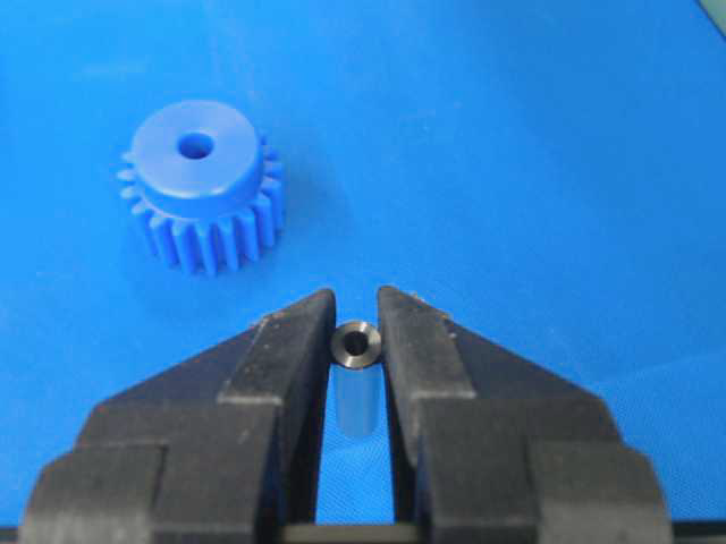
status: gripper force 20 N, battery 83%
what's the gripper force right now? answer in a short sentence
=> the gripper force is 20 N.
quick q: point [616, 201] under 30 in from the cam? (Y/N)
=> Y
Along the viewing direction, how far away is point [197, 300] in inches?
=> 11.6 in
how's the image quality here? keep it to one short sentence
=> it's well lit but a bit soft and low-res.
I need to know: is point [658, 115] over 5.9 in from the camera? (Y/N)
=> Y
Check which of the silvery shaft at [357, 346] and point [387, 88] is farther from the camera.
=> Point [387, 88]
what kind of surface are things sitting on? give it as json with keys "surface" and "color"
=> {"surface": "smooth, finely textured sheet or mat", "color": "blue"}
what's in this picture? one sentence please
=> a dark two-fingered gripper is over a blue surface with a small shiny metal cylinder between its fingertips, and a blue plastic gear sits off to the left.
